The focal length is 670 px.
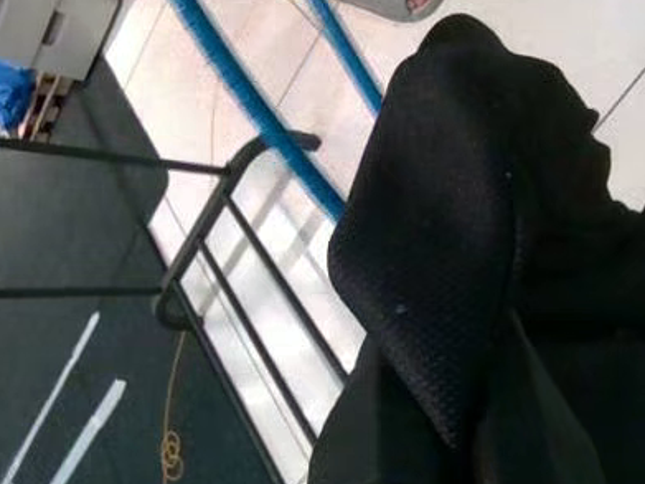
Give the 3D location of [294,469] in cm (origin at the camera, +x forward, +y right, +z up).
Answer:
(114.6, -4.4, -38.2)

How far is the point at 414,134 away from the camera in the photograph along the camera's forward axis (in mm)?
89

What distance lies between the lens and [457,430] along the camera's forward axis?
0.217ft

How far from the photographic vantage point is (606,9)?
81.1 centimetres

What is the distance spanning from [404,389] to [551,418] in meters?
0.015

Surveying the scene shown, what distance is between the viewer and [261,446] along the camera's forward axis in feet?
3.934

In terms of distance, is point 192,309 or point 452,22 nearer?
point 452,22

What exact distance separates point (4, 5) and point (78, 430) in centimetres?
101.3

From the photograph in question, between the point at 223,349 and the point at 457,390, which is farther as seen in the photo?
the point at 223,349

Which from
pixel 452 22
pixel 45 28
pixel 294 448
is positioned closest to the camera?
pixel 452 22

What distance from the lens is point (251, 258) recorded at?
1.265 meters

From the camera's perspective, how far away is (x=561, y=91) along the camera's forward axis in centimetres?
12.2

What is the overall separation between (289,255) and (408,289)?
1.134 metres

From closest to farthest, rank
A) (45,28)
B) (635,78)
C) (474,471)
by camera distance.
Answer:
1. (474,471)
2. (635,78)
3. (45,28)

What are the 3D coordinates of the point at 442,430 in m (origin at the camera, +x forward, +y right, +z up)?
(0.066, 0.012, -0.019)

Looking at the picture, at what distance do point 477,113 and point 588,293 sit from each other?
0.054 meters

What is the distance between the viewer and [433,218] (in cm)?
8.0

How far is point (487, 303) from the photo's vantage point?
0.071 m

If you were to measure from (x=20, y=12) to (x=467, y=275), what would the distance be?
1.804 m

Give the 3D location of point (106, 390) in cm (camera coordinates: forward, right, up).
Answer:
(159.1, -48.8, -33.7)

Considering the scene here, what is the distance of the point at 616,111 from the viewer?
2.600 ft

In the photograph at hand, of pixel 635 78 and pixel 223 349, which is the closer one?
pixel 635 78
